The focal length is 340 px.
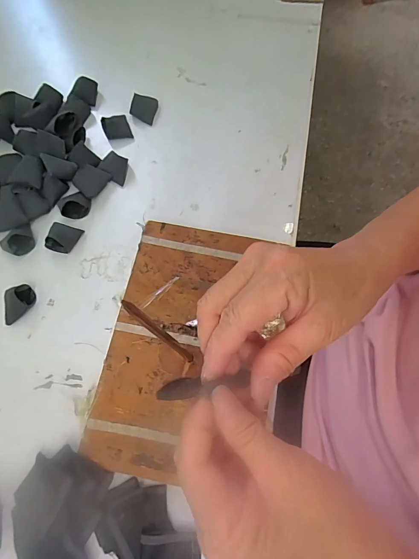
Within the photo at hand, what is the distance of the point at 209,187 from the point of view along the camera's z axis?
448 millimetres

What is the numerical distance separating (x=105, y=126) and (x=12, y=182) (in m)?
0.145

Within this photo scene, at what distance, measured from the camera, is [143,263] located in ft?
1.318

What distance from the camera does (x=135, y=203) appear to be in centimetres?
44.4

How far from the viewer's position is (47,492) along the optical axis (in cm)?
32.8

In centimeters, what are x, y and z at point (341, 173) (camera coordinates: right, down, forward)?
(52.6, -42.4, 135.2)

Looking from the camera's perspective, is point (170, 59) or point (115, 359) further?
point (170, 59)

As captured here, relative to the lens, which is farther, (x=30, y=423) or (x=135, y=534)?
(x=30, y=423)

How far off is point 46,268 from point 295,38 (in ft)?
1.676

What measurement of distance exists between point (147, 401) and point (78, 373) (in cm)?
8.7

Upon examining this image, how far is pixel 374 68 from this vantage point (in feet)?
4.830

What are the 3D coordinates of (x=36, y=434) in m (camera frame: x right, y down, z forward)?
(-0.179, 0.161, 0.353)

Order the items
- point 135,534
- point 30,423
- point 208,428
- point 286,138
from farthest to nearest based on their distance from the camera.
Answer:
point 286,138 > point 30,423 > point 135,534 > point 208,428

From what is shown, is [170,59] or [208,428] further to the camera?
[170,59]

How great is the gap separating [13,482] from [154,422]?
147 mm

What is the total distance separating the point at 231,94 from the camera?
0.506 metres

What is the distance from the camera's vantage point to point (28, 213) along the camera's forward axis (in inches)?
16.63

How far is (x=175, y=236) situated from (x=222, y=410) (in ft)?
0.890

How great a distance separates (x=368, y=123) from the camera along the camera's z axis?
1379 millimetres

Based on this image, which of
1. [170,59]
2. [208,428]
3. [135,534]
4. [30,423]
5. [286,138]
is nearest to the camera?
[208,428]

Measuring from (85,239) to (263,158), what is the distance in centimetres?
25.9

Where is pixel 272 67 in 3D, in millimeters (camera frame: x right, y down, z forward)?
(96, -327, 524)

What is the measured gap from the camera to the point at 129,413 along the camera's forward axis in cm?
34.7
